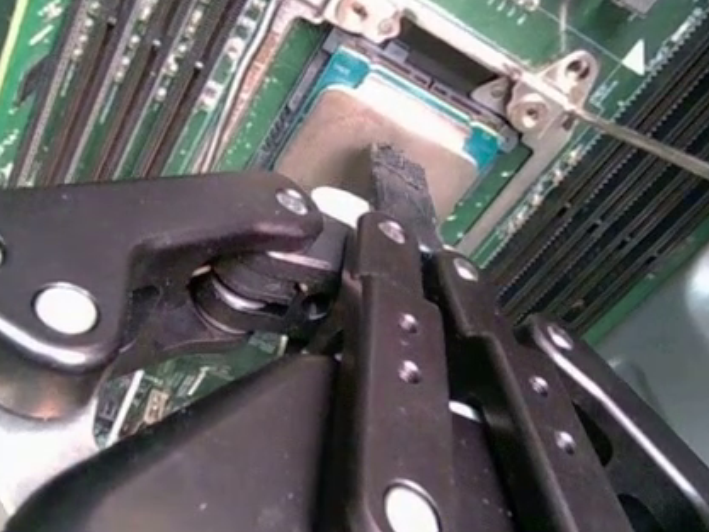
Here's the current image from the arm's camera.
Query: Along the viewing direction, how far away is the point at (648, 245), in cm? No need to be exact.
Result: 18 cm
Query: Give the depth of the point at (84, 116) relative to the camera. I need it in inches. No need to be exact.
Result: 6 in
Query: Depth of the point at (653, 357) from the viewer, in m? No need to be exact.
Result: 0.19 m
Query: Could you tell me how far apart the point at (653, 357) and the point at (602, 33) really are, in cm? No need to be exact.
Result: 9 cm
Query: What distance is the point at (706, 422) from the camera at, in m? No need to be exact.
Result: 0.17 m
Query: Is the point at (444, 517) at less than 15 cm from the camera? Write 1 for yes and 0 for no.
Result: 1
